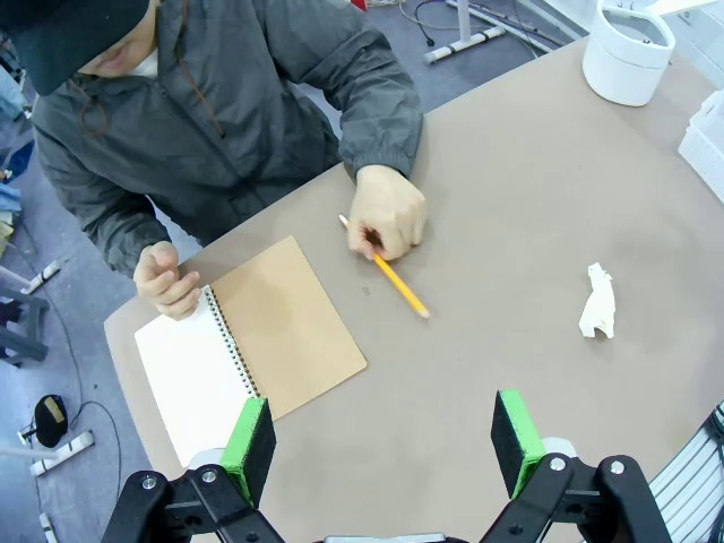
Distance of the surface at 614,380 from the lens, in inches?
It's roughly 16.2 in from the lens.
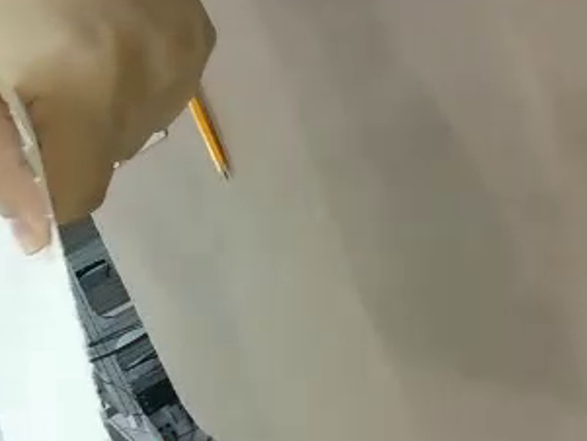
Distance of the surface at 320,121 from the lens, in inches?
It's roughly 13.6 in from the lens.
